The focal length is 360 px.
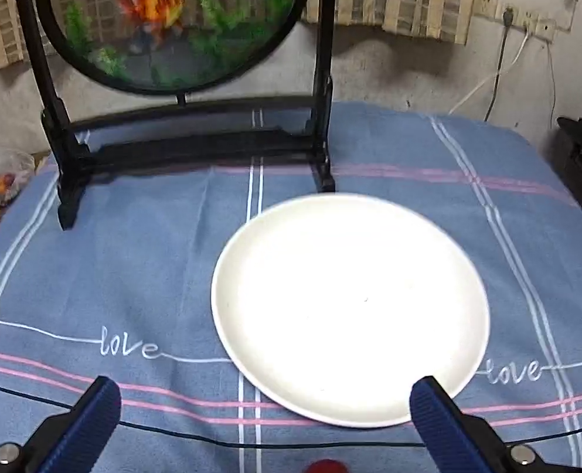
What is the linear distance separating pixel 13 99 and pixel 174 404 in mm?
1298

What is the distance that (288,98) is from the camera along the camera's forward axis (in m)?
0.417

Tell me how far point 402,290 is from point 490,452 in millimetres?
285

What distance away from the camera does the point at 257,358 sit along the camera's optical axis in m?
0.272

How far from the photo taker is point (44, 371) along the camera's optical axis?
253mm

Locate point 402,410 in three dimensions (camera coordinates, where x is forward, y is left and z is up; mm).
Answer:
(237, -86, -127)

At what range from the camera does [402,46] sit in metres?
0.940

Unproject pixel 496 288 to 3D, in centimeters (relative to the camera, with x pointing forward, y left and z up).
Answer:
(34.3, -22.5, -5.0)

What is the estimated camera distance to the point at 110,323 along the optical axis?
298 mm

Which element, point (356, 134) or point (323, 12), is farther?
point (356, 134)

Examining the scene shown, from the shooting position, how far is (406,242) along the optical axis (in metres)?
0.374

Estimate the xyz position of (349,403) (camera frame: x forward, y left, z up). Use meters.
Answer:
(0.254, -0.047, -0.127)

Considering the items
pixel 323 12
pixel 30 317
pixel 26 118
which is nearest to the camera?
pixel 30 317

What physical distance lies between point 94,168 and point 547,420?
60.6cm

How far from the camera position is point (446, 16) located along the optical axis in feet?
2.495

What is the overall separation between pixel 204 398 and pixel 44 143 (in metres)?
1.265

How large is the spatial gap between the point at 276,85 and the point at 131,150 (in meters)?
0.737

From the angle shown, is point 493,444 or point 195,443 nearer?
point 493,444

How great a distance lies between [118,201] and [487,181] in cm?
50.9

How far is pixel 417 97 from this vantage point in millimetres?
1064

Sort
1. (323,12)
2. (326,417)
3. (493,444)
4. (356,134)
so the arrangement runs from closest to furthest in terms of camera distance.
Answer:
1. (493,444)
2. (326,417)
3. (323,12)
4. (356,134)

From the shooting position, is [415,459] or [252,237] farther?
[252,237]

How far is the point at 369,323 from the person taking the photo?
314 millimetres
